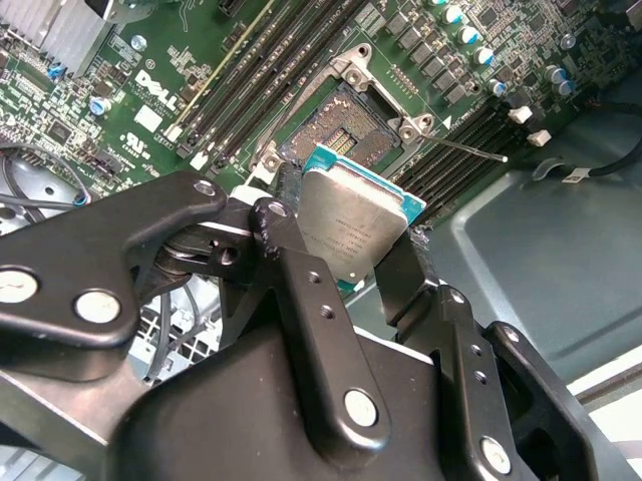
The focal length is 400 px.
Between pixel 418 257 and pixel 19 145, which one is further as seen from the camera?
pixel 19 145

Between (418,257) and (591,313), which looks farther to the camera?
(591,313)

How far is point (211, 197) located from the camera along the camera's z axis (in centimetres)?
10.0

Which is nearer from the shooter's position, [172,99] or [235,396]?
[235,396]

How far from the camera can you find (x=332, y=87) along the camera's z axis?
0.747ft

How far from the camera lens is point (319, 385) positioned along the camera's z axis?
0.207ft

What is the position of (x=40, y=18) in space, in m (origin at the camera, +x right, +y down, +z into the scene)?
(-0.143, -0.113, 0.202)

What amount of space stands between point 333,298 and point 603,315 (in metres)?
0.14

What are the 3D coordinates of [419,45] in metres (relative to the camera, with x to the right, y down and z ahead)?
(0.054, -0.104, 0.213)

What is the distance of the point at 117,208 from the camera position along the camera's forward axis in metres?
0.08

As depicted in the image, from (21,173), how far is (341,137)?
0.22 metres

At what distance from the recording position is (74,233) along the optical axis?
0.07 metres

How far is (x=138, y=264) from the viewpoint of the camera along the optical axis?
8.3cm

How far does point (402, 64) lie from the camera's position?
22.3cm

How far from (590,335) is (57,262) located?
183 mm

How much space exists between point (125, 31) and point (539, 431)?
25.5 cm

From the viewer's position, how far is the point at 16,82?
0.23 meters
